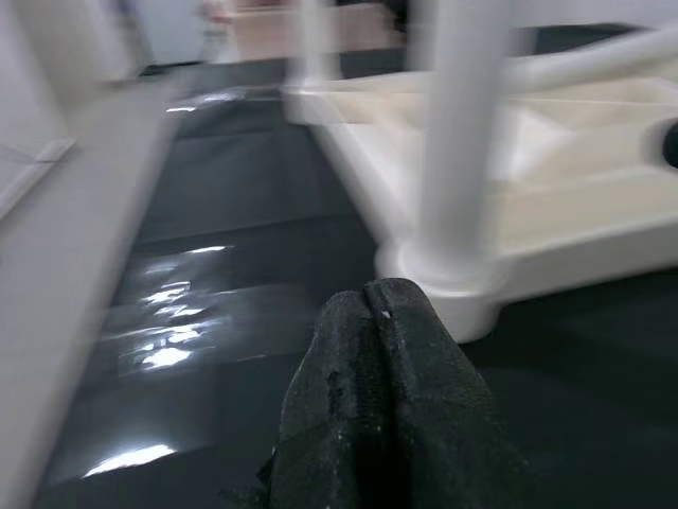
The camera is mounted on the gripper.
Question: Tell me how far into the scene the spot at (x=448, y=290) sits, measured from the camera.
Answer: 21.7 centimetres

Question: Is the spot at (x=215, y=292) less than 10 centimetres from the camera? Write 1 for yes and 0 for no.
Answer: 0

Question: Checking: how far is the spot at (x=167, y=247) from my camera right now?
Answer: 35.4 centimetres

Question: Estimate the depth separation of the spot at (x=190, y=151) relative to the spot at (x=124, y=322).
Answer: 21.7 centimetres

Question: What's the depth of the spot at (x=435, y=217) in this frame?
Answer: 20.0 centimetres

